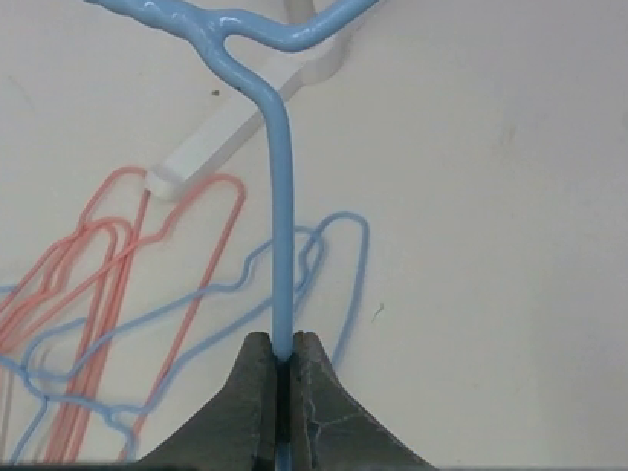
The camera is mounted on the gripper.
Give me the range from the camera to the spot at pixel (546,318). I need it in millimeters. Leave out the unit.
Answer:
451
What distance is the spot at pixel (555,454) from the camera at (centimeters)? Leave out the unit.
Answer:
40.7
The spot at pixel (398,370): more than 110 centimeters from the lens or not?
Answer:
no
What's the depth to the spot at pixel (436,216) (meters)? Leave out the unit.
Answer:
0.498
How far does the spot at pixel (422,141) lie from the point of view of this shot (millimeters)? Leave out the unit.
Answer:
533
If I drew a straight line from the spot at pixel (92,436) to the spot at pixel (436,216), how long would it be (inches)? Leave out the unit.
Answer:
11.5
